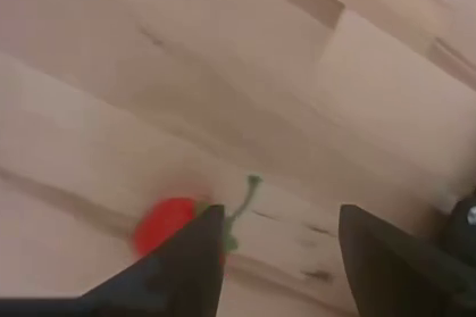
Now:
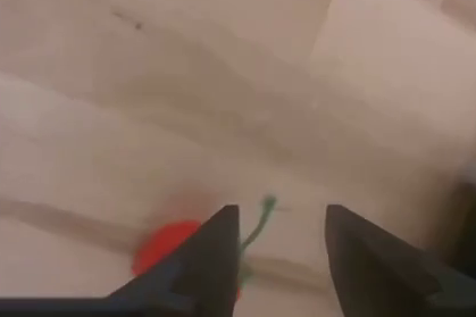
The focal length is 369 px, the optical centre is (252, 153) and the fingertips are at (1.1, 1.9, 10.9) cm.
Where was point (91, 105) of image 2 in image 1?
[110, 106]
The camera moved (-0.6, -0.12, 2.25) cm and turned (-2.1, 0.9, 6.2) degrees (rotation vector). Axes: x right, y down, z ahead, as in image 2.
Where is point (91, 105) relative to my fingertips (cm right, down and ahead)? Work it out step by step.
In image 1: (110, 106)
Lens distortion: small
With the camera's turn undone = (110, 106) rotated by (2.1, -0.9, -6.2) degrees = (98, 108)
Shift in x = 98 − 91 = 7 px, too small to triangulate
Depth ≈ 14.6 cm
Right of the camera = (x − centre x) × depth ÷ focal length = (91 − 252) × 14.6 ÷ 369 = -6.4 cm
Down from the camera = (y − centre y) × depth ÷ focal length = (105 − 153) × 14.6 ÷ 369 = -1.9 cm
From the fingertips = (right, down, depth) − fingertips = (-6.4, -1.9, 14.6) − (1.1, 1.9, 10.9) = (-7.5, -3.8, 3.7) cm
Would the fingertips close on that exact spot? no
